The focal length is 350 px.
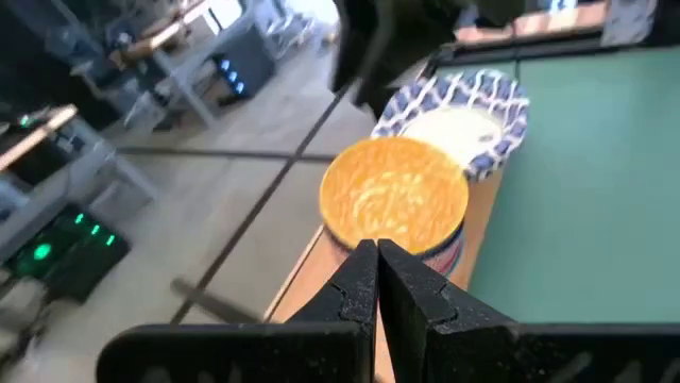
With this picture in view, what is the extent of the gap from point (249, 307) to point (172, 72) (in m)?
2.23

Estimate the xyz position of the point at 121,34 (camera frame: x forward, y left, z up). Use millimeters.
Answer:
(2943, 1918, 1383)

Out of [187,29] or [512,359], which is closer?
[512,359]

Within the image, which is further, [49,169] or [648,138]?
[49,169]

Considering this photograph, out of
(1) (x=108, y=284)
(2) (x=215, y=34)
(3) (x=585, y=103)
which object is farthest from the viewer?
(2) (x=215, y=34)

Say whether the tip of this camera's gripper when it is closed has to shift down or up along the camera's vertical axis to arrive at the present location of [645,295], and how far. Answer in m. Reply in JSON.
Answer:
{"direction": "down", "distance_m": 0.074}

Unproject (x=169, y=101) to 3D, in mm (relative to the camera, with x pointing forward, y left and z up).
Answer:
(3324, 1690, 903)

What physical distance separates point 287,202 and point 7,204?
1788mm

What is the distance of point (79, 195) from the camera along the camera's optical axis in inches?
91.25

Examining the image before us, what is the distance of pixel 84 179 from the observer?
231.3 cm

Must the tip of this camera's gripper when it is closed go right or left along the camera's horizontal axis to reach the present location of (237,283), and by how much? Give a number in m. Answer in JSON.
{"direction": "left", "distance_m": 0.540}

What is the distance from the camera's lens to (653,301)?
1.016 feet

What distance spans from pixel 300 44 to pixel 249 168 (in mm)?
1793

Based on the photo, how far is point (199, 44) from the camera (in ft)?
10.29

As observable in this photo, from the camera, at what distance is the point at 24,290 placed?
2211mm

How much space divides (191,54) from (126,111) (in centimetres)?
166.6

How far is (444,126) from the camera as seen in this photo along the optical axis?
46.0 centimetres

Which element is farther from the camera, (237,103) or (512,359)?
(237,103)

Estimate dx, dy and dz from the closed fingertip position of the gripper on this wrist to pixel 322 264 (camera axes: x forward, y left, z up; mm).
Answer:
(321, 36, -68)

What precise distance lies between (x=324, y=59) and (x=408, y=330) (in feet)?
11.10

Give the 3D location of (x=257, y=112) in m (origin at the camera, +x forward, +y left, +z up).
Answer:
(2.993, 0.746, 0.716)

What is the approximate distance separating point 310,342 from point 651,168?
1.671 ft

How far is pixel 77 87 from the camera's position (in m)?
3.75

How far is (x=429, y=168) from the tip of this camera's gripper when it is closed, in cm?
22.0

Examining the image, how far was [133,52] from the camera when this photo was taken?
278.1cm

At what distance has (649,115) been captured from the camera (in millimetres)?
440

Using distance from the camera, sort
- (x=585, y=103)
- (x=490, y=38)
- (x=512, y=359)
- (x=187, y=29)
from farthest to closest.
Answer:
(x=187, y=29) → (x=490, y=38) → (x=585, y=103) → (x=512, y=359)
